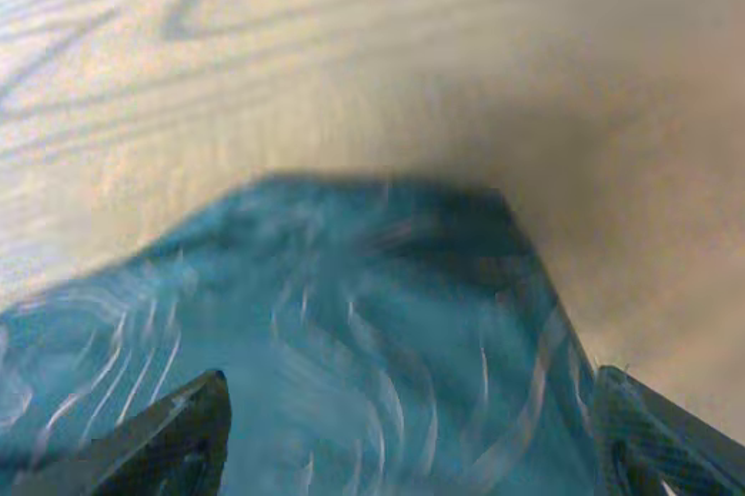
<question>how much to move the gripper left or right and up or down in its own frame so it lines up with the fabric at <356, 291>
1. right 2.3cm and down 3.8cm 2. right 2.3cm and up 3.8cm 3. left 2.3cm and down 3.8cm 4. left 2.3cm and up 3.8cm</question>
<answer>3</answer>
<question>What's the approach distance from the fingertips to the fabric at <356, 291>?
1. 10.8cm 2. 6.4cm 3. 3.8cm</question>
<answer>1</answer>
